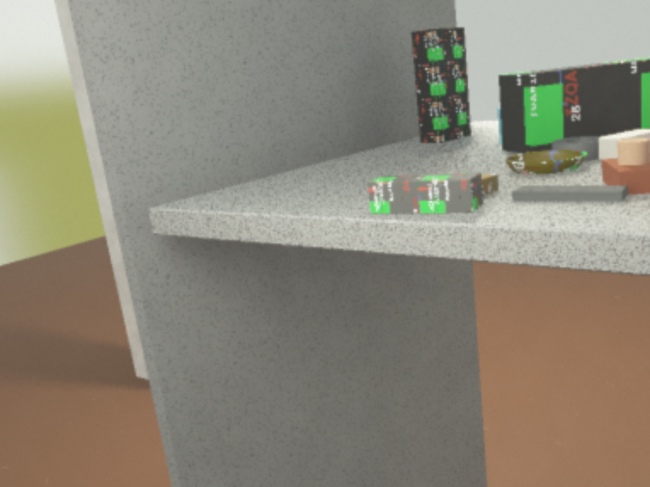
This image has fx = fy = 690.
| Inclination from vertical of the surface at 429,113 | 0° |
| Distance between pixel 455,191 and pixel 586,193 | 105 millimetres |
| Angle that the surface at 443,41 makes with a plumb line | 0° |
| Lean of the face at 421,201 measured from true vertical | 0° |
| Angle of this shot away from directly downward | 76° |
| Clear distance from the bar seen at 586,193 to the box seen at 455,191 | 26 millimetres |
